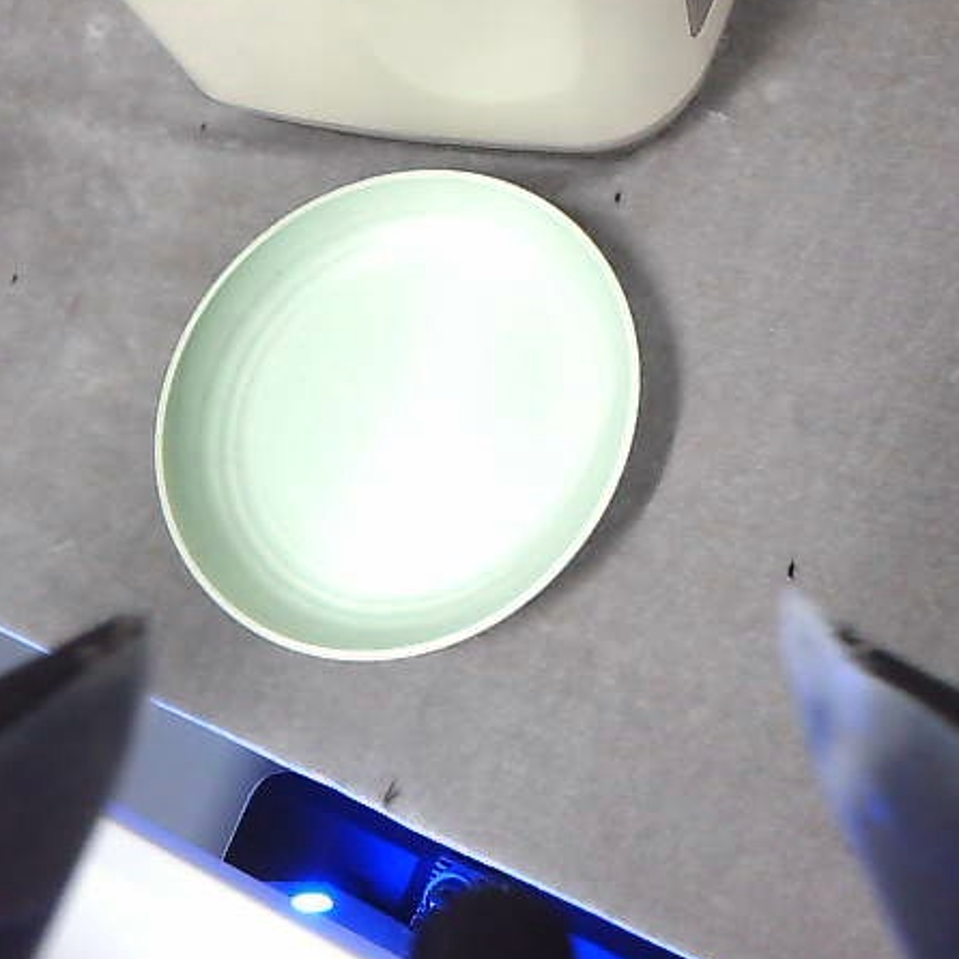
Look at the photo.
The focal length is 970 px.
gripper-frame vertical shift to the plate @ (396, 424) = down 0.059 m
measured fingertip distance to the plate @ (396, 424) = 0.258 m
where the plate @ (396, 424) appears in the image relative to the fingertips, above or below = above
